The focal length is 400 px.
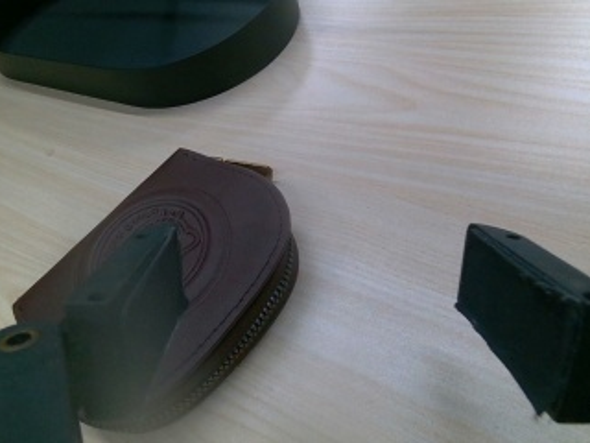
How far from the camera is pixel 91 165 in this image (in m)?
0.23

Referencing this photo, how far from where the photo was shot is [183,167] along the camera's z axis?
18.0 centimetres

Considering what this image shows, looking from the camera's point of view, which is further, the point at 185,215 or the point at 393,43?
the point at 393,43

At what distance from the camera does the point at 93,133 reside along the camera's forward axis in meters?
0.25

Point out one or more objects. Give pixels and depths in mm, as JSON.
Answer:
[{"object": "pouch", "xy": [211, 222], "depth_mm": 158}]

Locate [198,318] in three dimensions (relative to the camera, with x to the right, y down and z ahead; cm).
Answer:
(-3.3, 3.3, 13.5)

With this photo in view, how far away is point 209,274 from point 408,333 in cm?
7.5

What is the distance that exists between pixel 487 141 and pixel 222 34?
0.19m

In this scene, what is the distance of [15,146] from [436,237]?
271mm

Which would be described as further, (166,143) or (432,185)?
(166,143)

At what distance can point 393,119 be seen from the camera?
0.20 meters

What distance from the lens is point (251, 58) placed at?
0.789 feet

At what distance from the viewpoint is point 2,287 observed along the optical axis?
0.20m

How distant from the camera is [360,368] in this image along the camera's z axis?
142mm

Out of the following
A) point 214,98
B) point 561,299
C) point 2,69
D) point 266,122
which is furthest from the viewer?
point 2,69

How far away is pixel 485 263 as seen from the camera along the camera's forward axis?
87 mm

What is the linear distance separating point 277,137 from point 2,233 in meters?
0.16

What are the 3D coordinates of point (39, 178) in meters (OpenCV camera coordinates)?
(-0.155, -0.026, 0.239)
